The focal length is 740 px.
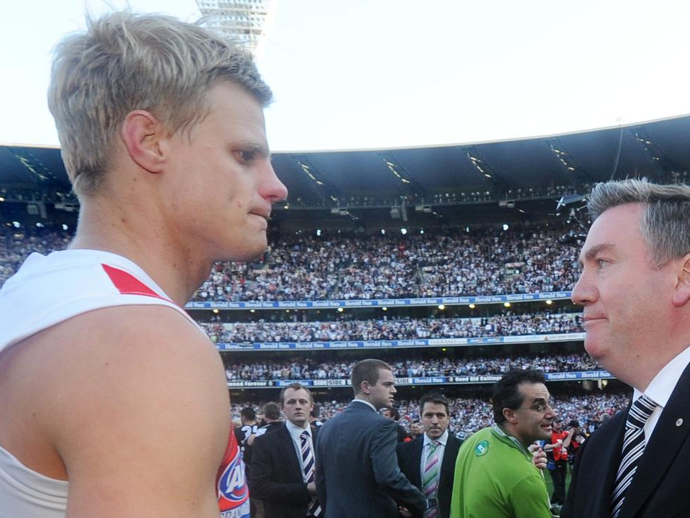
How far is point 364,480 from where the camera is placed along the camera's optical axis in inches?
257

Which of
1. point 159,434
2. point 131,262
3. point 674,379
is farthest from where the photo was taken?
point 674,379

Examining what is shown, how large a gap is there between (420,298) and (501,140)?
10163 mm

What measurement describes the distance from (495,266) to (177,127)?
43.8m

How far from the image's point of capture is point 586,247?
272 cm

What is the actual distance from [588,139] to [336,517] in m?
35.4

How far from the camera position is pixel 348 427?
6.71m

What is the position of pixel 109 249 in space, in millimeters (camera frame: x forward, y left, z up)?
(1258, 392, 16)

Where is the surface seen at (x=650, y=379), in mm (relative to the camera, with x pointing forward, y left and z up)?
(2488, -1052, -415)

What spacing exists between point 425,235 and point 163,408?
4658cm

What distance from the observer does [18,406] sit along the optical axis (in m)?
0.96

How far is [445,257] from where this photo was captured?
45.5 meters

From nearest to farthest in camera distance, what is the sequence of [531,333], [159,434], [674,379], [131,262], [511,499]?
[159,434] < [131,262] < [674,379] < [511,499] < [531,333]

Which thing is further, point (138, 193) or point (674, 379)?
point (674, 379)

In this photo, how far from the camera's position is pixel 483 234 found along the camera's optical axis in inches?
1812

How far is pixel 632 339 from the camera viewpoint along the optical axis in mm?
2496

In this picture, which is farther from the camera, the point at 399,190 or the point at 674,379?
the point at 399,190

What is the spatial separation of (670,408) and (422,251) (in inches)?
1751

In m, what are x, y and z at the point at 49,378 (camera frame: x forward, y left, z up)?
(0.92, 0.36, -0.14)

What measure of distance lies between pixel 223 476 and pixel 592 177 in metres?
42.7

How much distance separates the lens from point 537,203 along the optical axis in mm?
43380

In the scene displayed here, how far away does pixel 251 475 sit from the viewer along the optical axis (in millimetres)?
7720

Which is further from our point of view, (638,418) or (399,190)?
(399,190)
